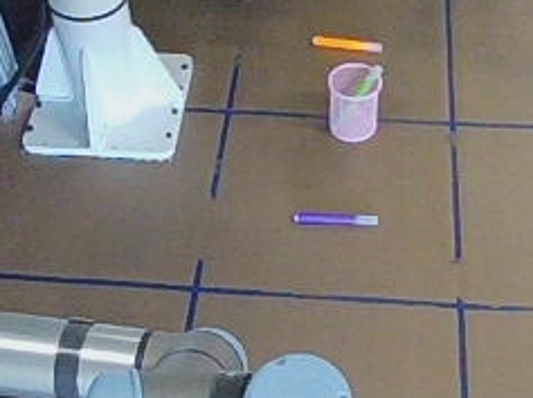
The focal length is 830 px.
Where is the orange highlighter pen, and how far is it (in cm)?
(329, 41), 158.7 cm
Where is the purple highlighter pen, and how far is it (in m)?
(342, 219), 1.330 m
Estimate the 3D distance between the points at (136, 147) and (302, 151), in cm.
28.4
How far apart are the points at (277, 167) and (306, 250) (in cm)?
19.1
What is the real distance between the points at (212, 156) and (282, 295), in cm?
31.9
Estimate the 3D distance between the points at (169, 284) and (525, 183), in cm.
61.3
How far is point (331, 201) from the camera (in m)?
1.35
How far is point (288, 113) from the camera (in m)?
1.48
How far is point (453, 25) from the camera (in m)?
1.63
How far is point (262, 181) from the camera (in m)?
1.39
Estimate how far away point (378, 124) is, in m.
1.46
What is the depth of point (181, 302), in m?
1.24
